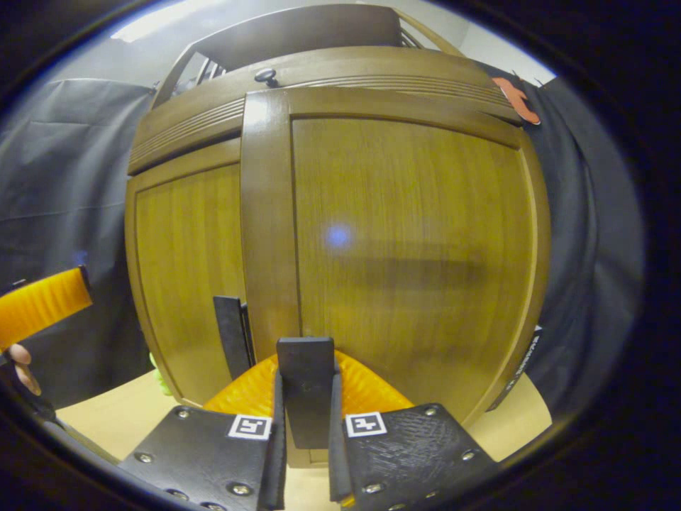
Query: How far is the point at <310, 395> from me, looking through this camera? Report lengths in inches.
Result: Around 4.2 inches.
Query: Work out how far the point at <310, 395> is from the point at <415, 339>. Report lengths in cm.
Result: I'd say 8.7 centimetres.
